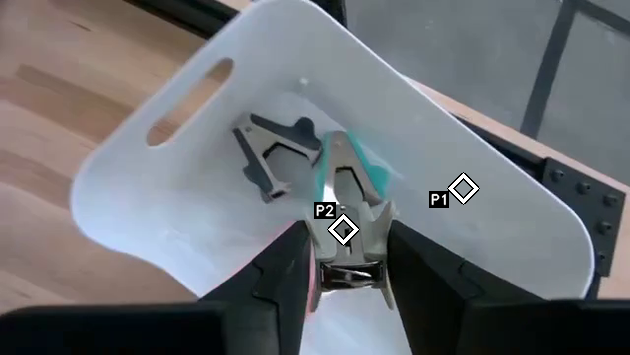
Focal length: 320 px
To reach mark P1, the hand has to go right.
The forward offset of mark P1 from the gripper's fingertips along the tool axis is 0.071 m.
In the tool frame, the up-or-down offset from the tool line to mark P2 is 0.003 m up.
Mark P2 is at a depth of 0.105 m.
